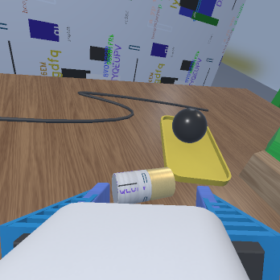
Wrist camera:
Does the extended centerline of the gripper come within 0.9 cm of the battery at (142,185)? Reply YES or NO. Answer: NO
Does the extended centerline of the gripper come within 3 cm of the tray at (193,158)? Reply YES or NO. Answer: NO
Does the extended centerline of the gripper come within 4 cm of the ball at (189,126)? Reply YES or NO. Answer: NO
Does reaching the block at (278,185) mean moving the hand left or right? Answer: Right, no doubt.
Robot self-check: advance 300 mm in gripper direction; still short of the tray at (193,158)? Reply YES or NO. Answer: NO
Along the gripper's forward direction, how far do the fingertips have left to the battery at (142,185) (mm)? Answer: Roughly 53 mm ahead of the tips.
